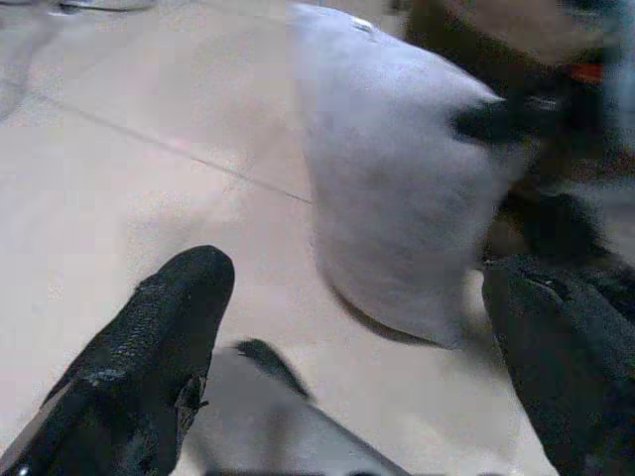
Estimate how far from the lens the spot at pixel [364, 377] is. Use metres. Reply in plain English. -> The distance between the lens and the spot at pixel [364, 377] is 0.560 metres.
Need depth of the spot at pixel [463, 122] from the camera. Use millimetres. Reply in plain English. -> The spot at pixel [463, 122] sits 323 millimetres from the camera.
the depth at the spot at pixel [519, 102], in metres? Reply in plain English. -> The spot at pixel [519, 102] lies at roughly 0.300 metres from the camera.
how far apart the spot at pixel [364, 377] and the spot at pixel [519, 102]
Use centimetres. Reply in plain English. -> The spot at pixel [364, 377] and the spot at pixel [519, 102] are 40.1 centimetres apart.
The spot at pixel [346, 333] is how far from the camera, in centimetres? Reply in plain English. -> The spot at pixel [346, 333] appears at a camera distance of 59.2 centimetres.
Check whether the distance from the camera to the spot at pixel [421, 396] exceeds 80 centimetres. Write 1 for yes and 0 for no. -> 0
